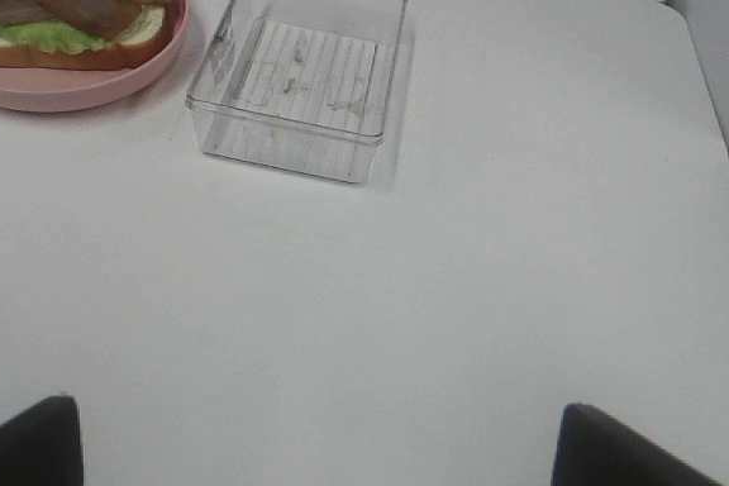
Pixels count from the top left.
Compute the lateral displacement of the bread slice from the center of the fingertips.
Left: 12.8 cm.
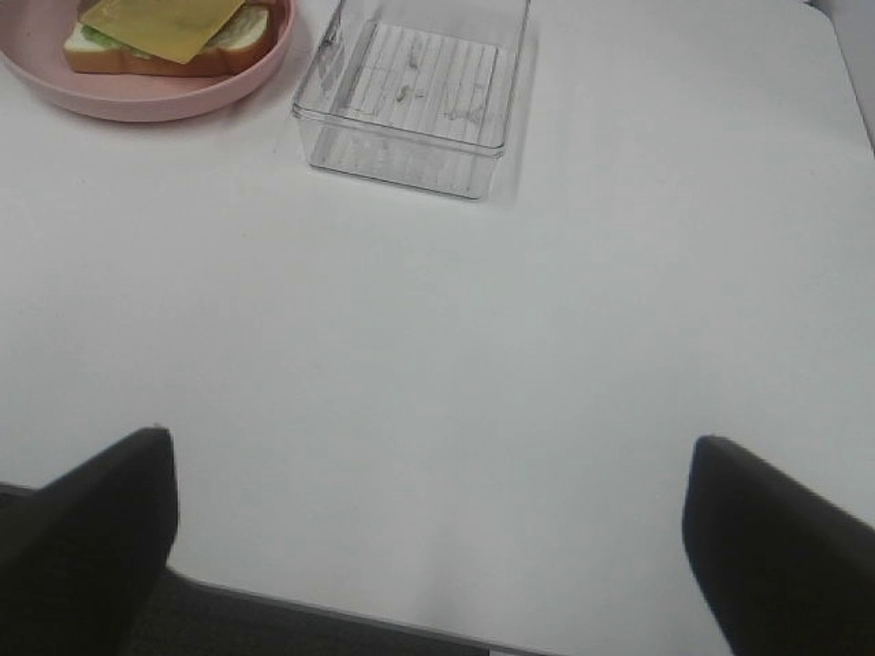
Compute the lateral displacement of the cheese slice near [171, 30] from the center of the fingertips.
Left: 17.2 cm.
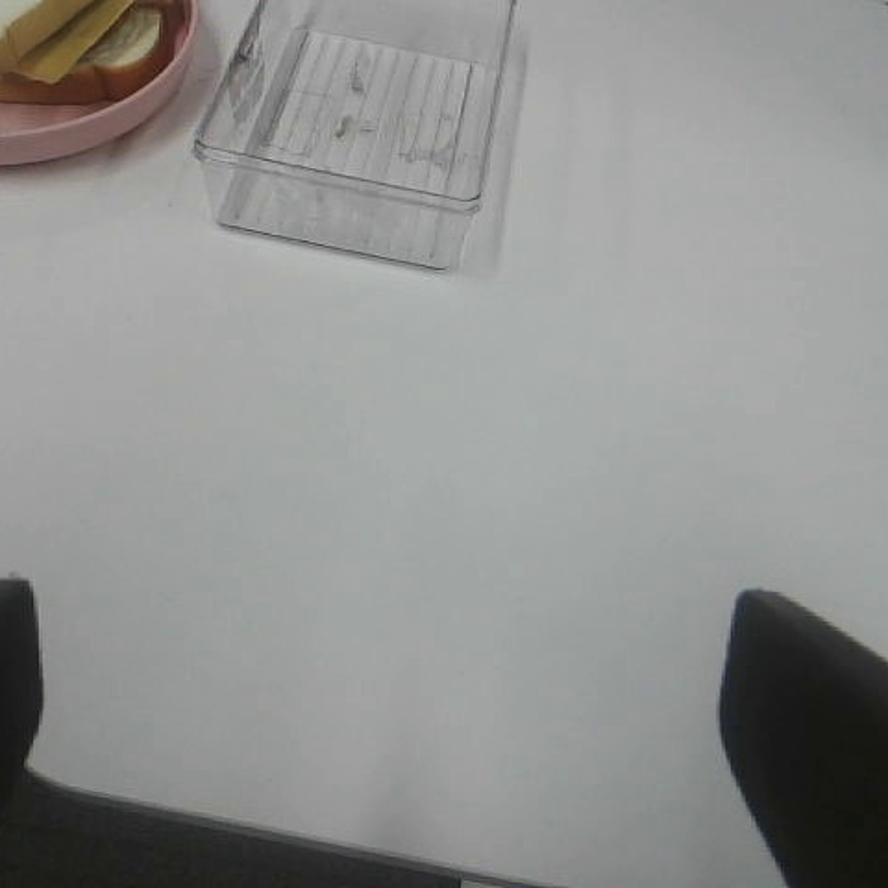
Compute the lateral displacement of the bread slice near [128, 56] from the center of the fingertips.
Left: 12.5 cm.
